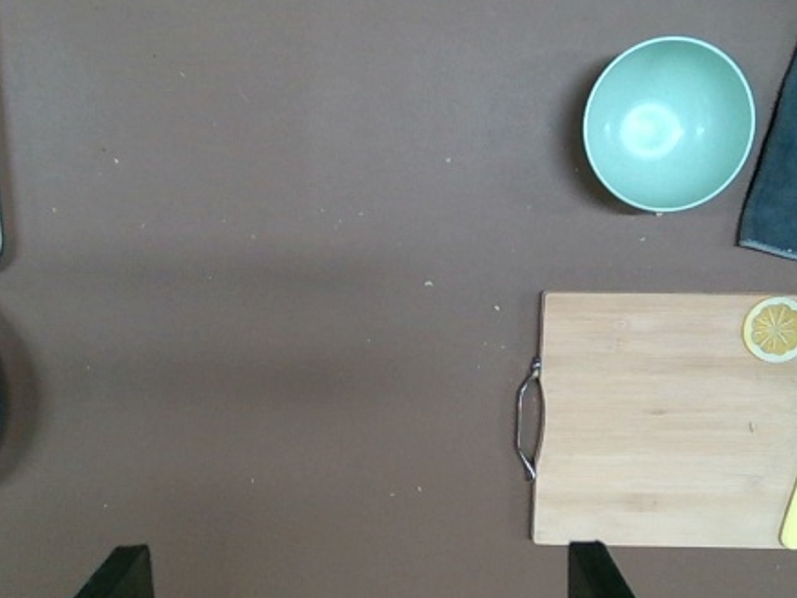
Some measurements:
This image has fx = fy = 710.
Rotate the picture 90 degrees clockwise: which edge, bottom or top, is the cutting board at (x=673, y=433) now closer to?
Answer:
bottom
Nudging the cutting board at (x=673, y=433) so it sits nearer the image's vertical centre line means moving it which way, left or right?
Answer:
left
